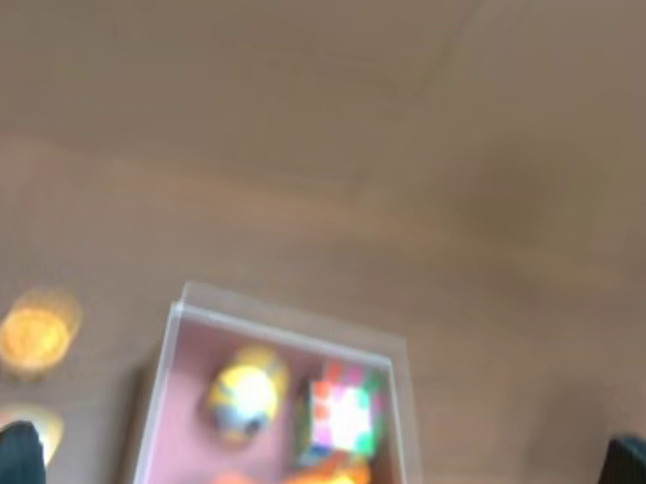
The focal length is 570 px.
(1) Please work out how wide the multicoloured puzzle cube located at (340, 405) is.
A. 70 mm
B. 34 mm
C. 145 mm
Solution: A.
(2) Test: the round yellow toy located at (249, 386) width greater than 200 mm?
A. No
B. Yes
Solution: A.
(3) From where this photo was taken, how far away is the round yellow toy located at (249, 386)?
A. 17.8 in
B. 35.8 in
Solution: A.
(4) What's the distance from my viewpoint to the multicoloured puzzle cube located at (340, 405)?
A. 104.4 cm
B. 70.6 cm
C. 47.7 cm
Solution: C.
